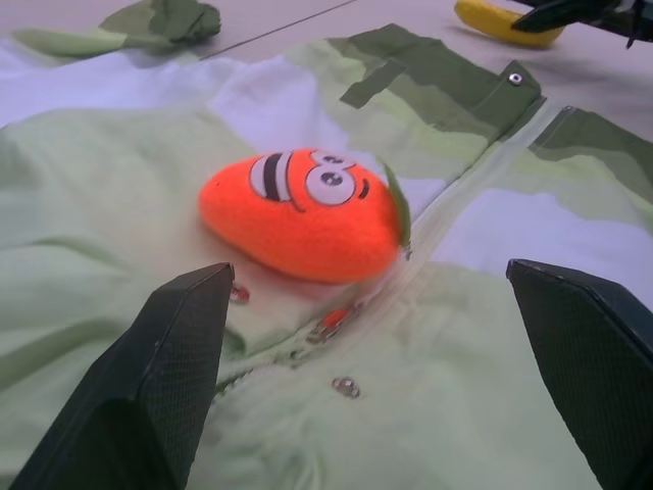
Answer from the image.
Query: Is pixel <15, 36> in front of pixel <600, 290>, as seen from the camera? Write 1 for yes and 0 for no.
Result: 0
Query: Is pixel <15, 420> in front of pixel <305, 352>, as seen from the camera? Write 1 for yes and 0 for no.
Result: 1
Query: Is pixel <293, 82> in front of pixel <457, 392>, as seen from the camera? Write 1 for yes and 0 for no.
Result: 0
